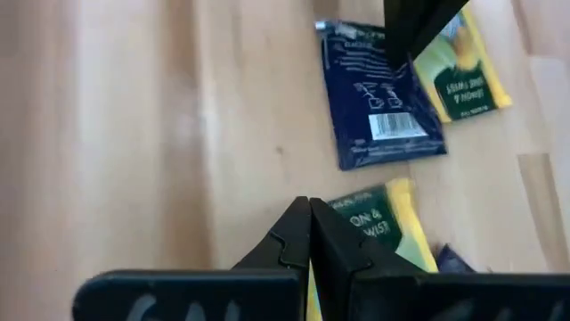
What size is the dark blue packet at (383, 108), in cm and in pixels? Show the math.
True size ≈ 7.0 cm
Edges: (370, 25), (392, 161)
Apparent size = sqrt((392 - 370)^2 + (161 - 25)^2) = 138 px
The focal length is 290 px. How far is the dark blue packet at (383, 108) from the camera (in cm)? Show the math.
Depth = focal length * true size / apparent size = 290 * 7.0 / 138 = 14.7 cm
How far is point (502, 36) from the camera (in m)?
0.192
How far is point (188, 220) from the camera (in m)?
0.102
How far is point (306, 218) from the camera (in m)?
0.085
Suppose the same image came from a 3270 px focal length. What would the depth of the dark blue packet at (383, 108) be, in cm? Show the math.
Depth = focal length * true size / apparent size = 3270 * 7.0 / 138 = 165.9 cm
